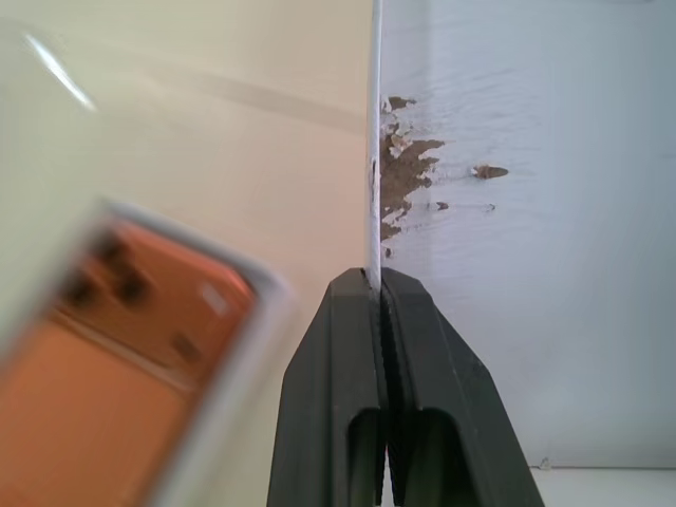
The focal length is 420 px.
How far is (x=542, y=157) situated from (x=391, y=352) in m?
0.09

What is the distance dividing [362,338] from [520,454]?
2.7 cm

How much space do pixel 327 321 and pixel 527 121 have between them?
96 mm

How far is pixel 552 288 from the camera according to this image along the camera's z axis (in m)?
0.12

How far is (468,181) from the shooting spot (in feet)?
0.40

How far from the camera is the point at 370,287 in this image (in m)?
0.08

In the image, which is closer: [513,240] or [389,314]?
[389,314]

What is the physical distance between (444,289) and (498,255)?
1.9 centimetres

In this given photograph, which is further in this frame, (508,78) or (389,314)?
(508,78)

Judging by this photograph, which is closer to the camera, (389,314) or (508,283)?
(389,314)

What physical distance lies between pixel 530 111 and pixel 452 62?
0.03 metres

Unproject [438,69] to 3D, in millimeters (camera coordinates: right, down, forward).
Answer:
(33, -57, 129)

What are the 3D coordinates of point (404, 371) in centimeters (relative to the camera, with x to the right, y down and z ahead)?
(1.1, 1.8, 6.4)

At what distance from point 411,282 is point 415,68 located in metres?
0.08

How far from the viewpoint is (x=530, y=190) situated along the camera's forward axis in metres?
0.12

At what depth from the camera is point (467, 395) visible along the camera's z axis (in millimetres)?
61

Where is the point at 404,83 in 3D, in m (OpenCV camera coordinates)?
(0.022, -0.052, 0.128)

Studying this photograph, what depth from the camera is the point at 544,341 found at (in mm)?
111

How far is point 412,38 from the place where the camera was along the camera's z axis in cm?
13.3

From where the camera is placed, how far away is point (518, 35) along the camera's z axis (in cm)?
13.4

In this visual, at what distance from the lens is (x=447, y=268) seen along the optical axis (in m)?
0.11
